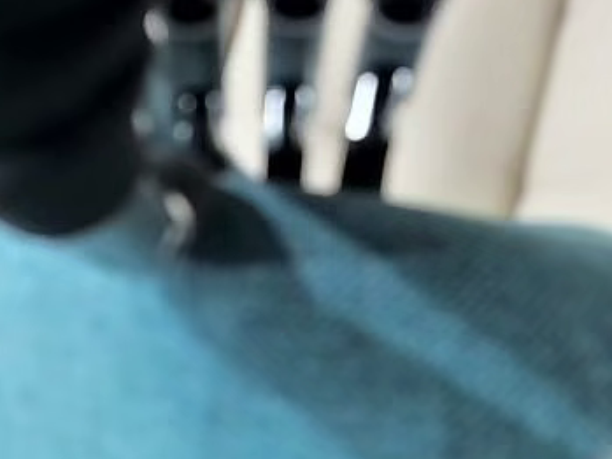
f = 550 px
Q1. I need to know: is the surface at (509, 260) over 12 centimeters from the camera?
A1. no

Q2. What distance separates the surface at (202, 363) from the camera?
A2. approximately 8.8 centimeters

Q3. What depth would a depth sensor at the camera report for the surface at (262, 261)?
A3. approximately 9.3 centimeters

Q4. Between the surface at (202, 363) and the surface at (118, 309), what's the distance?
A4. approximately 1.8 centimeters

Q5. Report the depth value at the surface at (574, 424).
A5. approximately 8.4 centimeters

